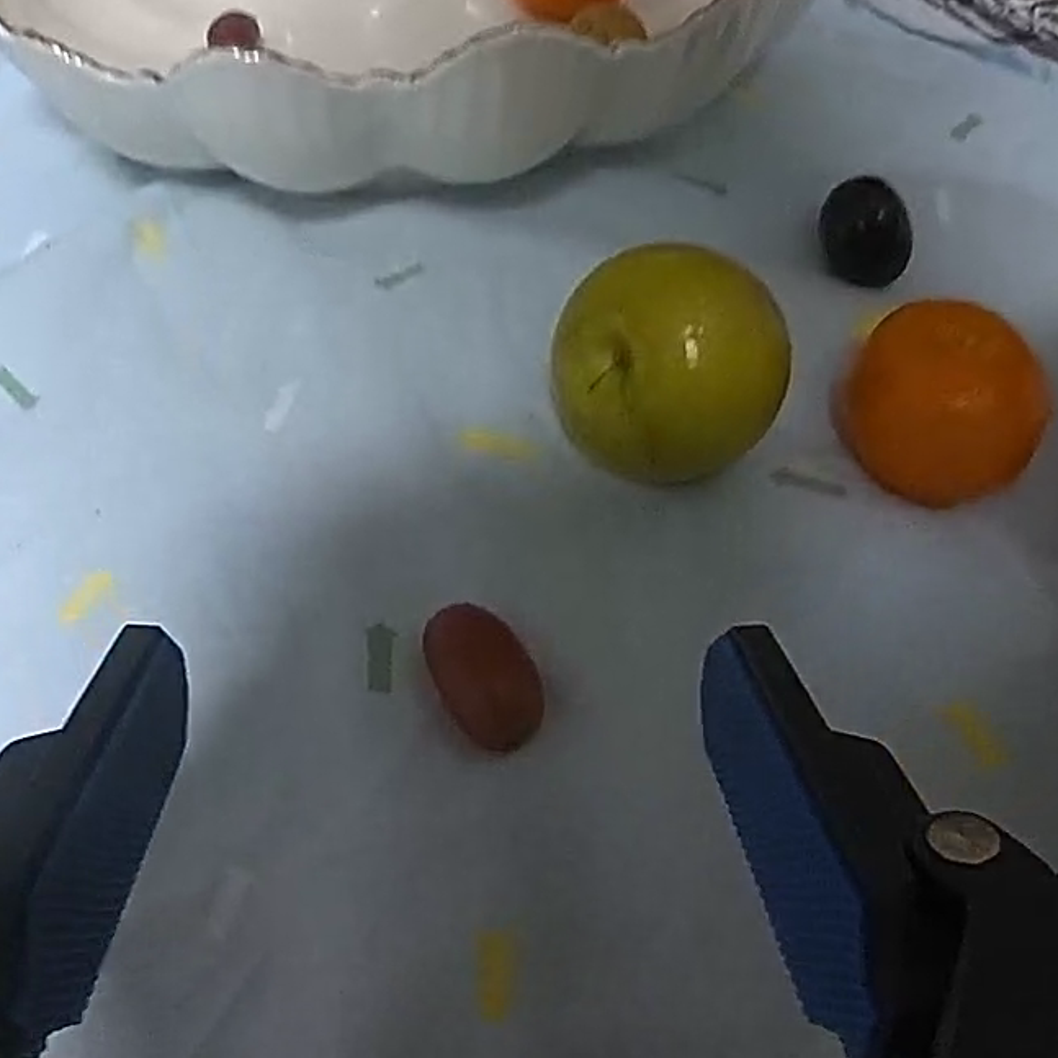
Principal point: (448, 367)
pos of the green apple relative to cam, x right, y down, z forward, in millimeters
(43, -4, 185)

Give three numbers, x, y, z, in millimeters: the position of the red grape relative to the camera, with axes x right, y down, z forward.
(7, 50, 169)

